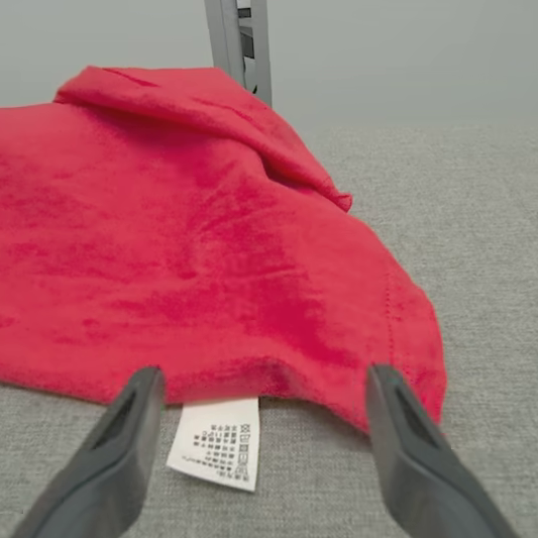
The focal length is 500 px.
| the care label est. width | 0.025 metres |
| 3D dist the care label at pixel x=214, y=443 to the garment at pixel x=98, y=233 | 0.113 metres |
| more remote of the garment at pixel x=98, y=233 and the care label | The garment |
